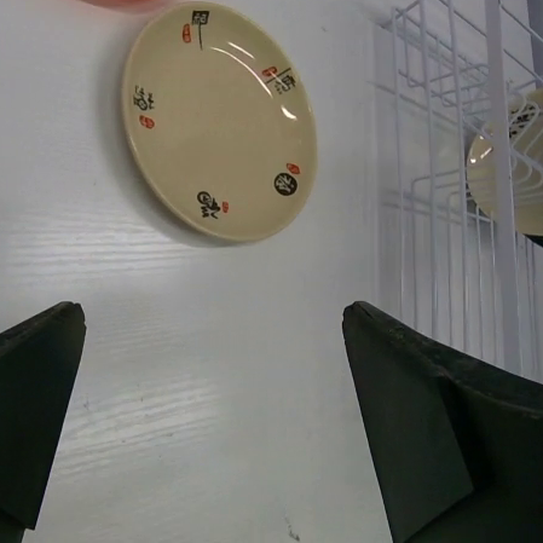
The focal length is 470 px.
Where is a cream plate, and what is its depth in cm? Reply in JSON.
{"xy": [219, 120], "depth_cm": 30.7}
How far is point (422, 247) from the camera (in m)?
0.446
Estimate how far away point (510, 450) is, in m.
0.063
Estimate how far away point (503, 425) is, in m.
0.065
